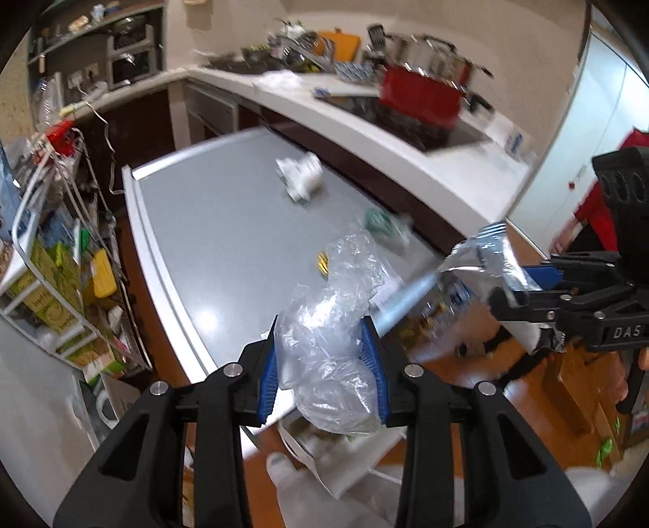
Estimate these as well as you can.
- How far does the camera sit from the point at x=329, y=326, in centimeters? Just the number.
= 9.4
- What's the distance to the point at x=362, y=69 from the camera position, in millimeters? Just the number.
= 612
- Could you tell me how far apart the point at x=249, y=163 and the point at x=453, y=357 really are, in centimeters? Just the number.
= 115.0
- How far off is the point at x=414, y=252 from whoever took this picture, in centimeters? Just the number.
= 37.4
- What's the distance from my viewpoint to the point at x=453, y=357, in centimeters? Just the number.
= 101.1
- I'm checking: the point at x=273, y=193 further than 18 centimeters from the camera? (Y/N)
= Y
